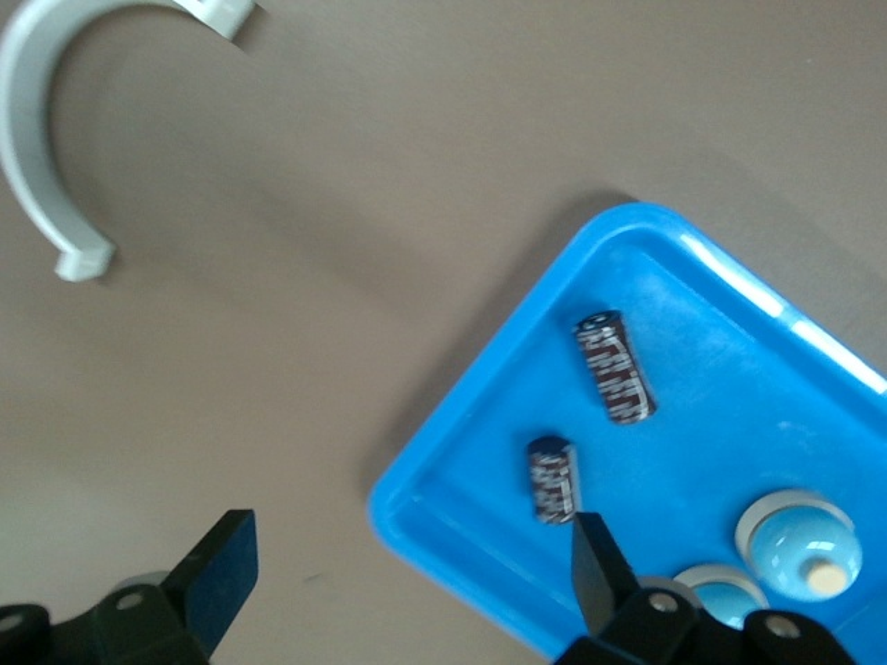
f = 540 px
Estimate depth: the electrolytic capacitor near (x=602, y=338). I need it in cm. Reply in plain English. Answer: The electrolytic capacitor near (x=602, y=338) sits 29.1 cm from the camera.
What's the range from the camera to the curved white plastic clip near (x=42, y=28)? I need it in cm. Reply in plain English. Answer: From the lens, the curved white plastic clip near (x=42, y=28) is about 29.4 cm away.
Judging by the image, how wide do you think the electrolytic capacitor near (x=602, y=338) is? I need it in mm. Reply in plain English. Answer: The electrolytic capacitor near (x=602, y=338) is roughly 23 mm across.
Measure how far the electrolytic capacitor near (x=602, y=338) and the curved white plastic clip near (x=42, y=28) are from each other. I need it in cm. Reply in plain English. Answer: The straight-line distance between the electrolytic capacitor near (x=602, y=338) and the curved white plastic clip near (x=42, y=28) is 35.0 cm.
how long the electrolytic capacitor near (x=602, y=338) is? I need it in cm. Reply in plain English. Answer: The longest visible dimension of the electrolytic capacitor near (x=602, y=338) is 6.5 cm.
